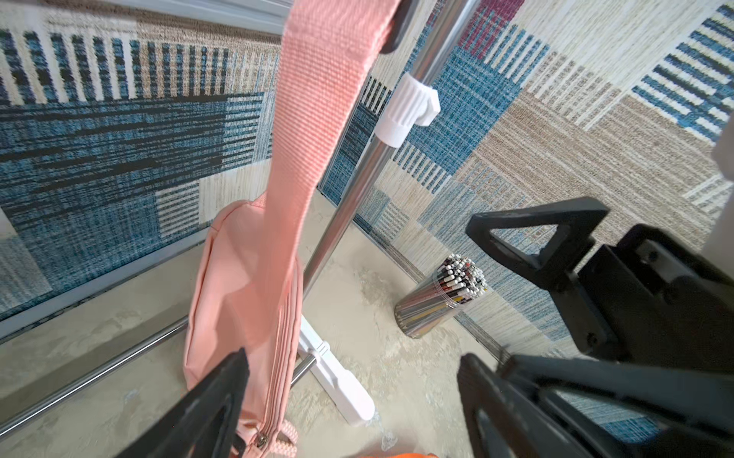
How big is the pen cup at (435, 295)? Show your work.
Actual span ~ 20.8 cm
Edge pixels: (396, 324), (477, 267)
Span in pixels = sqrt((477 - 396)**2 + (324 - 267)**2) = 99 px
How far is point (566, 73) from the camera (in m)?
0.41
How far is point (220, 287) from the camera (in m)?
0.31
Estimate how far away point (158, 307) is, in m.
0.39
